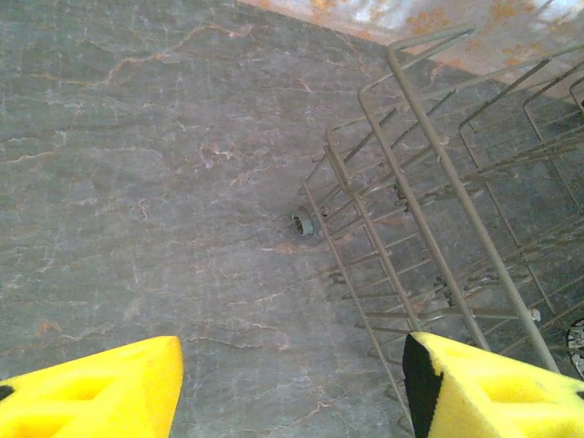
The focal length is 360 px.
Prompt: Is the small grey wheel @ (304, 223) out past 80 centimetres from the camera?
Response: no

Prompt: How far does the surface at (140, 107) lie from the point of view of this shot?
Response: I'd estimate 40.3 centimetres.

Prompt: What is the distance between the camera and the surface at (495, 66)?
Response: 50.8 centimetres from the camera.

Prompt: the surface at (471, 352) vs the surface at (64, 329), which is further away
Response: Probably the surface at (64, 329).

